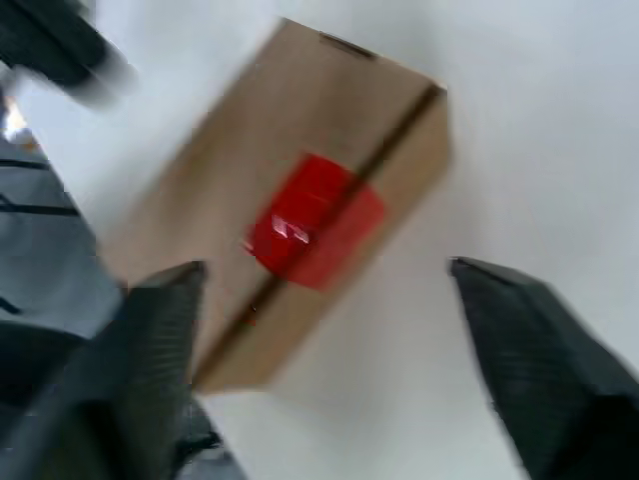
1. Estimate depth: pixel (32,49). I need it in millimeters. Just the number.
127
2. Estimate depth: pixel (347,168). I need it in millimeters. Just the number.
146
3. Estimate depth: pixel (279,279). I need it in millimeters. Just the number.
145
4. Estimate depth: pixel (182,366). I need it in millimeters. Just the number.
81
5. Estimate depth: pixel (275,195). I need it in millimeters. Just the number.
156
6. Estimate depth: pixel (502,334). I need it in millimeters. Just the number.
75
